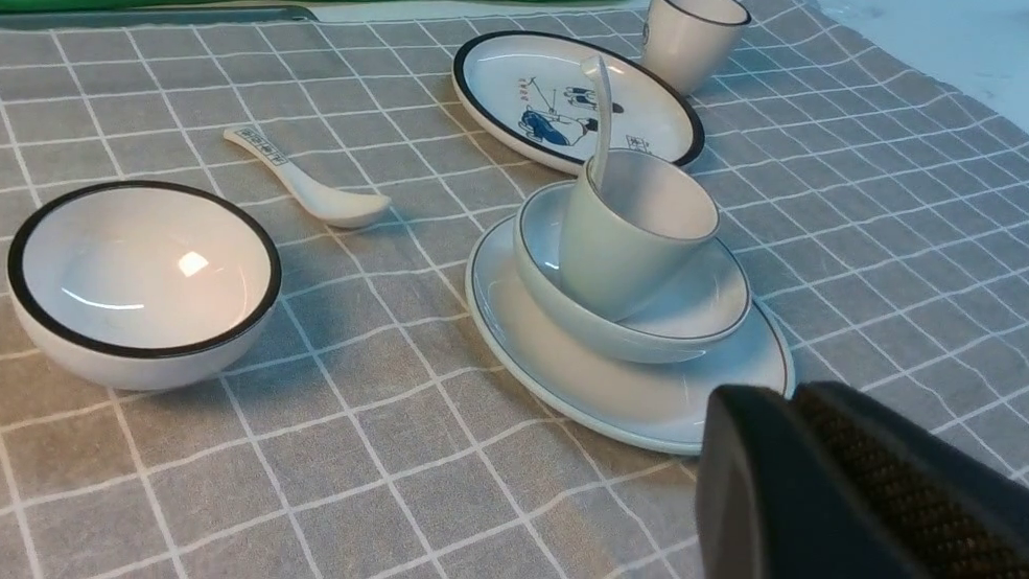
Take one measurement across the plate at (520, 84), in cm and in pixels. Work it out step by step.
Physical size ~ 19.0 cm
Edge pixels: (454, 58), (697, 156)
Size in pixels = sqrt((697 - 454)**2 + (156 - 58)**2) = 262 px
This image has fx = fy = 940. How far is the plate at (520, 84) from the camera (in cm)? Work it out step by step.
Distance from the camera = focal length * physical size / size in pixels = 940 * 19.0 / 262 = 68.2 cm
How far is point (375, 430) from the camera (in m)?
0.436
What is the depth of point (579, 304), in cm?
51.0
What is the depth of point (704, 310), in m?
0.512
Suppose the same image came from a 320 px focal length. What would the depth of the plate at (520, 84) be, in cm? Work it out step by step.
Distance from the camera = focal length * physical size / size in pixels = 320 * 19.0 / 262 = 23.2 cm
